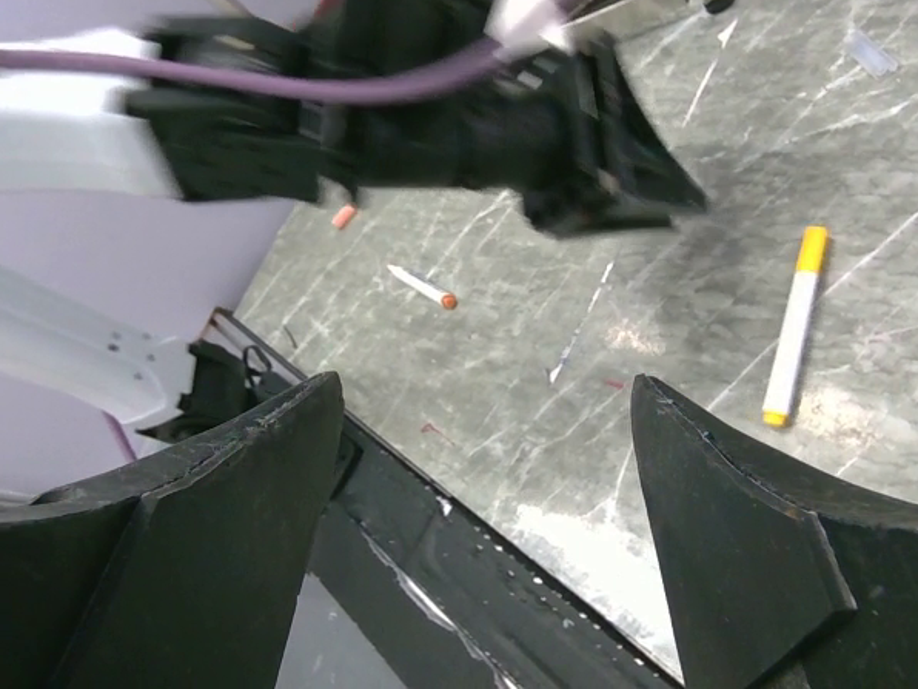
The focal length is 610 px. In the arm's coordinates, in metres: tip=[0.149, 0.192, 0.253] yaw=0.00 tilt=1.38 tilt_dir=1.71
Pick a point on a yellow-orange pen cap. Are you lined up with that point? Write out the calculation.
Yellow-orange pen cap: pixel (817, 235)
Spot straight below the gripper: (770, 514)
Gap right in the picture ≈ 0.058 m
Gap up in the picture ≈ 0.153 m
Picture right, in the arm's axes = (cos(yaw), sin(yaw)) = (cos(0.00), sin(0.00)) = (1.000, 0.000)
Picture up, in the arm's axes = (-sin(yaw), cos(yaw)) = (0.000, 1.000)
Move = gap right · picture right + gap up · picture up = 0.058 · (1.000, 0.000) + 0.153 · (0.000, 1.000) = (0.058, 0.153) m
Goal = tip + move = (0.149, 0.192) + (0.058, 0.153) = (0.207, 0.345) m
Distance to move = √(0.058² + 0.153²) = 0.164 m
Lined up (within 0.02 m)? 0.164 ≥ 0.02, so no
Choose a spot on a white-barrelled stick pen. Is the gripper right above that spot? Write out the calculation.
White-barrelled stick pen: pixel (781, 384)
Spot straight below the gripper: (770, 514)
Gap right in the picture ≈ 0.019 m
Gap up in the picture ≈ 0.070 m
Picture right, in the arm's axes = (cos(yaw), sin(yaw)) = (cos(0.00), sin(0.00)) = (1.000, 0.000)
Picture up, in the arm's axes = (-sin(yaw), cos(yaw)) = (0.000, 1.000)
Move = gap right · picture right + gap up · picture up = 0.019 · (1.000, 0.000) + 0.070 · (0.000, 1.000) = (0.019, 0.070) m
Goal = tip + move = (0.149, 0.192) + (0.019, 0.070) = (0.168, 0.262) m
Distance to move = √(0.019² + 0.070²) = 0.073 m
Lined up (within 0.02 m)? 0.073 ≥ 0.02, so no
